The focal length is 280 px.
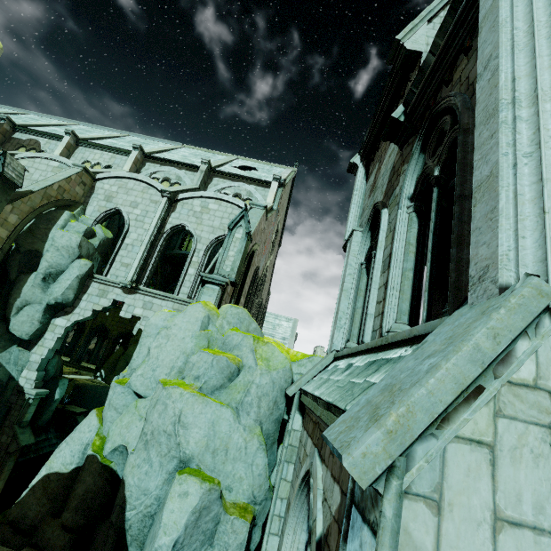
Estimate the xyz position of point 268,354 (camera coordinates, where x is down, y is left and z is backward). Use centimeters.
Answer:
(247, 22, -890)

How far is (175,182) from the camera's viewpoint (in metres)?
23.0

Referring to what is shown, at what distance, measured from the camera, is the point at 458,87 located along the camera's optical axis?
4832mm

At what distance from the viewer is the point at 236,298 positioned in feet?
53.9

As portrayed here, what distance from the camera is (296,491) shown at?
18.6 ft

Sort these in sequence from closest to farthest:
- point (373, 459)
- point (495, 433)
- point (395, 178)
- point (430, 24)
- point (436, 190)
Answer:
point (373, 459), point (495, 433), point (436, 190), point (395, 178), point (430, 24)

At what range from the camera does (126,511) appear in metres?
7.00

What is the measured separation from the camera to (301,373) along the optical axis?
9003 mm

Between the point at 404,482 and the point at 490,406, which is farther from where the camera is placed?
the point at 490,406

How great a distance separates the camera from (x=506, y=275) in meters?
2.19

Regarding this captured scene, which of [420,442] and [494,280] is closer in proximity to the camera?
[420,442]

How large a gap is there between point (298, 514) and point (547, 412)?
570 centimetres

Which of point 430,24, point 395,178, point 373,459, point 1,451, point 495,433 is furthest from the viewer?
point 1,451

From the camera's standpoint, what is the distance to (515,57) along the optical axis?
9.50 ft

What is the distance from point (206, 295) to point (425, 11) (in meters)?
11.3

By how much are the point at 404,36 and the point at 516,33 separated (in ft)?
21.2

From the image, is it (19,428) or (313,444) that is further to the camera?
(19,428)

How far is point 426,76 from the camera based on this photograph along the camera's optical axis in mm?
5749

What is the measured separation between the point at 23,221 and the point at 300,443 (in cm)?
1723

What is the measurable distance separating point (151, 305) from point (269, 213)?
944cm

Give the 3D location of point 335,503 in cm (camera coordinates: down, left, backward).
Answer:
(282, -74, -352)

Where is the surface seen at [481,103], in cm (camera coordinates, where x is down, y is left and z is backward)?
(-189, -226, -315)

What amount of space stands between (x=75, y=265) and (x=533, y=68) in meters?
19.0
